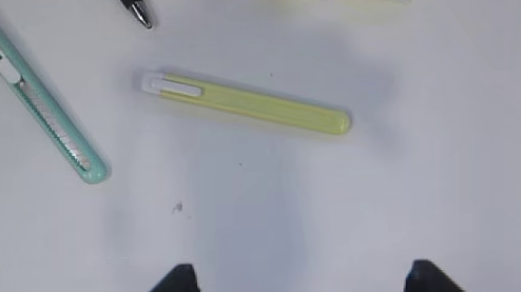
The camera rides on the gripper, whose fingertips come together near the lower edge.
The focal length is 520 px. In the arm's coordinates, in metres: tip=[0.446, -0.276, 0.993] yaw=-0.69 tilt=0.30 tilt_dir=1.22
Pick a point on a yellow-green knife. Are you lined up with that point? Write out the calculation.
Yellow-green knife: at (264, 106)
Going straight down, the gripper lands at: (325, 162)
Gap right in the image ≈ -0.037 m
Gap up in the image ≈ 0.034 m
Image right, in the arm's axes = (cos(yaw), sin(yaw)) = (cos(-0.69), sin(-0.69)) = (0.771, -0.637)
Image up, in the arm's axes = (-sin(yaw), cos(yaw)) = (0.637, 0.771)
Move = gap right * image right + gap up * image up = -0.037 * (0.771, -0.637) + 0.034 * (0.637, 0.771) = (-0.007, 0.050) m
Goal = tip + move = (0.446, -0.276) + (-0.007, 0.050) = (0.439, -0.226) m
Distance to move = sqrt((-0.007)^2 + 0.050^2) = 0.050 m
Lined up (within 0.02 m)? 0.050 >= 0.02, so no
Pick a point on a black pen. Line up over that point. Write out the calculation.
Black pen: at (133, 3)
Going straight down, the gripper lands at: (325, 162)
Gap right in the image ≈ -0.117 m
Gap up in the image ≈ 0.096 m
Image right, in the arm's axes = (cos(yaw), sin(yaw)) = (cos(-0.69), sin(-0.69)) = (0.771, -0.637)
Image up, in the arm's axes = (-sin(yaw), cos(yaw)) = (0.637, 0.771)
Move = gap right * image right + gap up * image up = -0.117 * (0.771, -0.637) + 0.096 * (0.637, 0.771) = (-0.029, 0.149) m
Goal = tip + move = (0.446, -0.276) + (-0.029, 0.149) = (0.417, -0.127) m
Distance to move = sqrt((-0.029)^2 + 0.149^2) = 0.152 m
Lined up already (within 0.02 m)? 0.152 >= 0.02, so no
